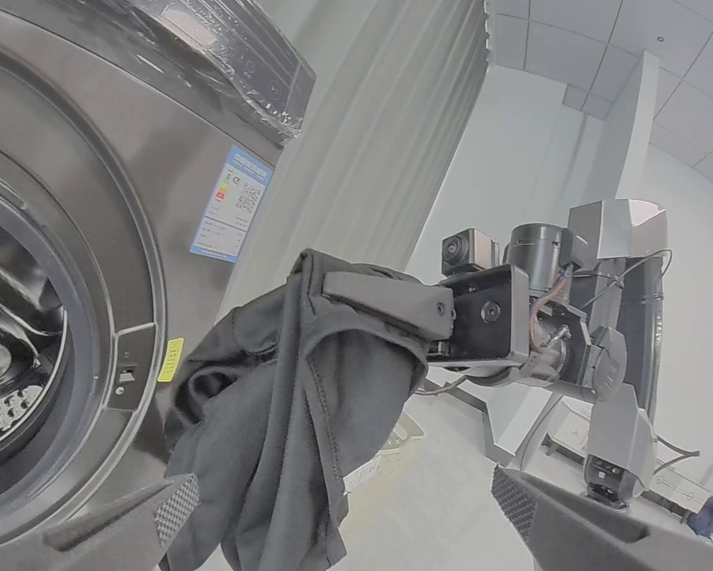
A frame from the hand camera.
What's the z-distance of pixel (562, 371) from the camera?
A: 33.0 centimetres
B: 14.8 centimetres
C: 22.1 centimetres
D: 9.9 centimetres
C
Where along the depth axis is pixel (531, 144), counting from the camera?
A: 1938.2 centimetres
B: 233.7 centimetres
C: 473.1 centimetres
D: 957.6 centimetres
B
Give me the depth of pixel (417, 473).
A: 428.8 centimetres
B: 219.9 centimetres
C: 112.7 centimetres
C
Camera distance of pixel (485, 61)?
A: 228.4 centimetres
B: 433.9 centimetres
A
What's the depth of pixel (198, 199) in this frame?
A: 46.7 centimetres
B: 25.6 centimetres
B
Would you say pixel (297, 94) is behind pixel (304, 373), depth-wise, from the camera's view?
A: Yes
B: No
A
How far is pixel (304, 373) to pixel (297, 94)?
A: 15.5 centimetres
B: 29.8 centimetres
B
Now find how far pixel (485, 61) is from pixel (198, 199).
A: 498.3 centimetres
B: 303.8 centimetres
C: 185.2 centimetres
B
